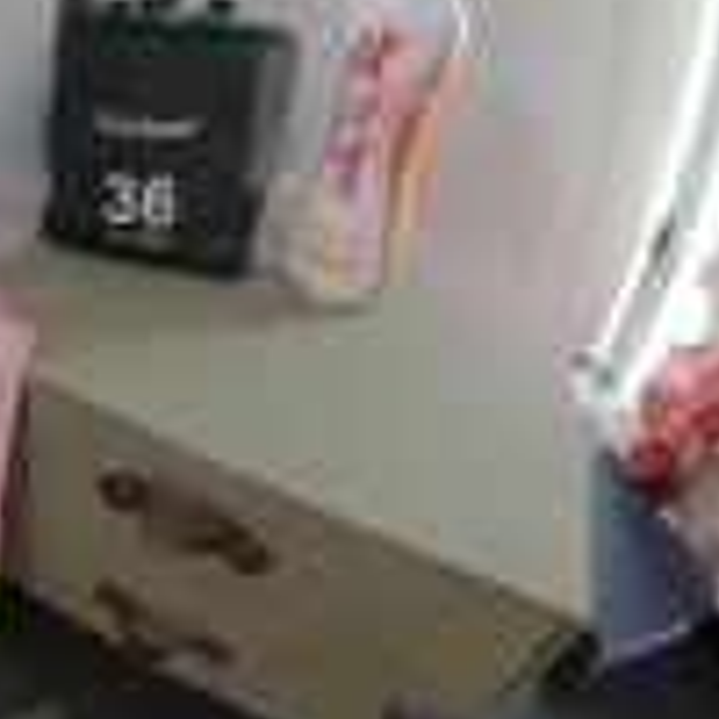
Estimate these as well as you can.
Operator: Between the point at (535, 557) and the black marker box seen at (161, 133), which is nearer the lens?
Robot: point at (535, 557)
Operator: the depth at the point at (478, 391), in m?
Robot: 0.352
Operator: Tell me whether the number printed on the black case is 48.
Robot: No, the number printed on the black case is not 48.
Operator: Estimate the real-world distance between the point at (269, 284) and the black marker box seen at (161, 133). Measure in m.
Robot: 0.116
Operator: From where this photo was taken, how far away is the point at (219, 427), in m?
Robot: 0.256
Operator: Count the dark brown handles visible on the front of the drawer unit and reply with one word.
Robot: Two
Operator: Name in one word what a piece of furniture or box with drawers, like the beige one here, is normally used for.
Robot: Storage
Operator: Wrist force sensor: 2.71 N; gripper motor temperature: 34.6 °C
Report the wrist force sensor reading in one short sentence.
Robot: The wrist force sensor reads 2.71 N.
